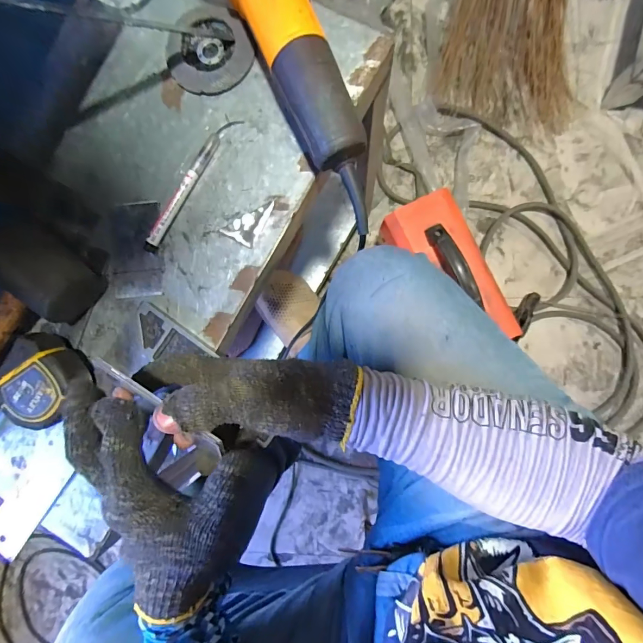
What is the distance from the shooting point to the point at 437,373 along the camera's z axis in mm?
325

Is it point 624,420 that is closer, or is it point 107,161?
point 107,161

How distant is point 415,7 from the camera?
0.915 meters

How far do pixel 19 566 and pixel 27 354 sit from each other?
92.2 cm

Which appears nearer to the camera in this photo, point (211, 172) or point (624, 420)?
point (211, 172)

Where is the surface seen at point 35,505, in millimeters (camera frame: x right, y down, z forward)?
(-300, 193, 402)

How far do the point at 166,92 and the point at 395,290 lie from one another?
32.0 cm

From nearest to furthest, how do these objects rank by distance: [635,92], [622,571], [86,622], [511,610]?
1. [622,571]
2. [511,610]
3. [86,622]
4. [635,92]

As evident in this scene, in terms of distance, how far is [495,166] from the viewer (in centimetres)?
89.2

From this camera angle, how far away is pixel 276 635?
0.367 metres

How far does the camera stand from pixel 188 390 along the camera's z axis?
0.788 feet

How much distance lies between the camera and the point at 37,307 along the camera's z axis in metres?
0.355

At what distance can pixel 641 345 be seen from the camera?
835 mm

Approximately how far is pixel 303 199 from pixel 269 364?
19.1 centimetres

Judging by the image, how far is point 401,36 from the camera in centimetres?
90.9

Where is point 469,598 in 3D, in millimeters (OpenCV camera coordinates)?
(102, 191, 264)

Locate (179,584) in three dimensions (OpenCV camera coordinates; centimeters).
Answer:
(-10.8, 19.9, 29.1)

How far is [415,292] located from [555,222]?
73.1 cm

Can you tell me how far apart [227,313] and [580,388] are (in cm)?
83.4

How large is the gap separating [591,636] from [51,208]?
0.596 metres

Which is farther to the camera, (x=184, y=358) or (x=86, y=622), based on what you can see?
(x=86, y=622)

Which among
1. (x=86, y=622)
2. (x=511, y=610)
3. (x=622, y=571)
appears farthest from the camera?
(x=86, y=622)

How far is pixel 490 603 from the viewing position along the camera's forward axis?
0.260m
